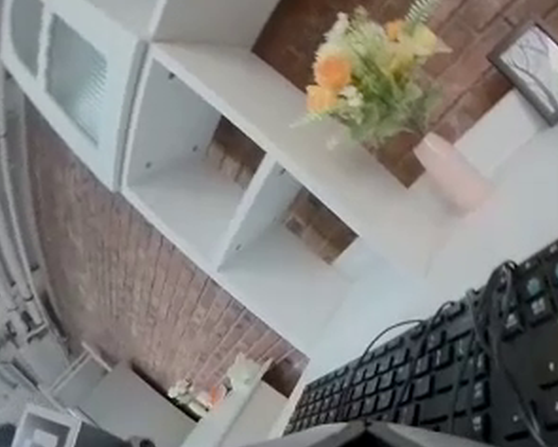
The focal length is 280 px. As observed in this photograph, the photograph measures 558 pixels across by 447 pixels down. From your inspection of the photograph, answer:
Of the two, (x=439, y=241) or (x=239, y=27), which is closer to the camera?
(x=439, y=241)

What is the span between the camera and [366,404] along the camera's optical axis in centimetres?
18.6

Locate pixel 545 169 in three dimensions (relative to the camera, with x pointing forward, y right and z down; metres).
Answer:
(0.246, 0.301, -0.081)

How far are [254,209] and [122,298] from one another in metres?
1.51

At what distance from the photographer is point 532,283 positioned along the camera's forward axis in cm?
11.3

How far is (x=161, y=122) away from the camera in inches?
20.32

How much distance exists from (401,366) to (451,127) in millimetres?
488

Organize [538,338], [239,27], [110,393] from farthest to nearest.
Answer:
1. [110,393]
2. [239,27]
3. [538,338]

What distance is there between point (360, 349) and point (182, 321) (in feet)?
3.92

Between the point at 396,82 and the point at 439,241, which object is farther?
the point at 439,241

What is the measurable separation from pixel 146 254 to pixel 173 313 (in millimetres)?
319

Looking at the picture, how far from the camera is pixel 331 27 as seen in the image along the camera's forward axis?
1.763 ft

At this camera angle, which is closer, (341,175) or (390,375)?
(390,375)

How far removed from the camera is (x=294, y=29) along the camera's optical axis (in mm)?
576

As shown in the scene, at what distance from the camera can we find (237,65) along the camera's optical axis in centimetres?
47.0

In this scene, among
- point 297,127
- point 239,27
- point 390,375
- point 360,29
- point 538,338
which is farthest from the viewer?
point 239,27

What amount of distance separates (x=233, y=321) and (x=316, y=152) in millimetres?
904

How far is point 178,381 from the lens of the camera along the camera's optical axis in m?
1.74

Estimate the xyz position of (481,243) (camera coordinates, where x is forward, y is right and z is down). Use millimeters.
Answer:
(266, 222, 15)

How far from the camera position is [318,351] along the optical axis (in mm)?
476

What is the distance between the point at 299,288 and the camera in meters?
0.57

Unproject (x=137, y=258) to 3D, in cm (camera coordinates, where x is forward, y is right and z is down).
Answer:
(129.8, -63.7, 13.6)

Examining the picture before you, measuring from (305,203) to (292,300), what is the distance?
0.899 ft
